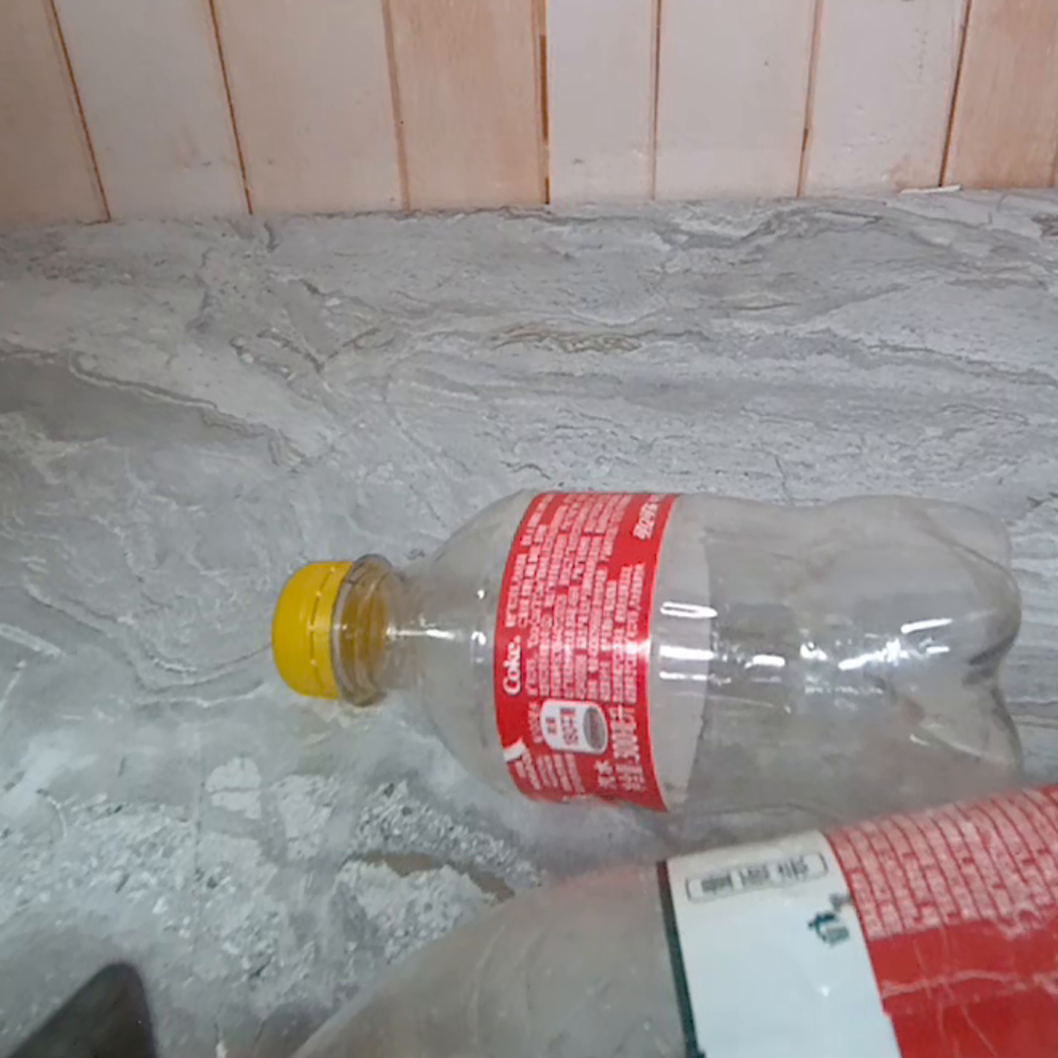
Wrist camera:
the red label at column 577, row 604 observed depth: 0.215 meters
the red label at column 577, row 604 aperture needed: 0.031 meters
